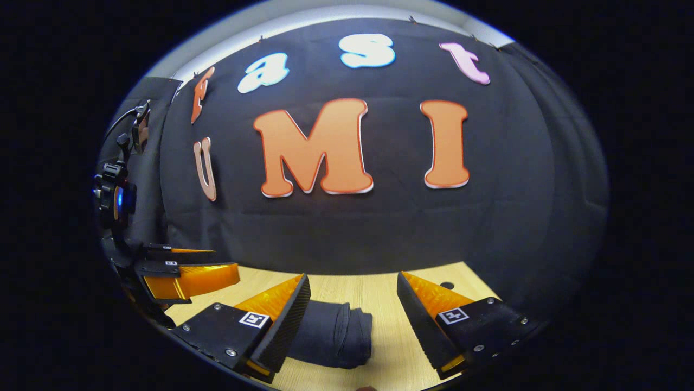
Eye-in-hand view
the surface at (x=336, y=316) further than 200 millimeters from cam
Yes or no?
yes
How much extra depth does the surface at (x=278, y=275) have over the surface at (x=460, y=219)? Report lengths in mm. Roughly is fine. Digits only.
82
Is the surface at (x=295, y=162) nearer the camera than the surface at (x=449, y=301), or is it the reverse?
surface at (x=449, y=301)
Estimate the distance from the camera to the surface at (x=220, y=164). Report lengths in mm. Roughly is fine. Digits only.
522
What's the range from the camera to the surface at (x=312, y=120)? Report lengths in mm. Roughly is fine. Digits only.
458
Q: distance between the surface at (x=220, y=164) and the surface at (x=295, y=162)? Report lengths in mm. Roughly is fine. Digits only.
330
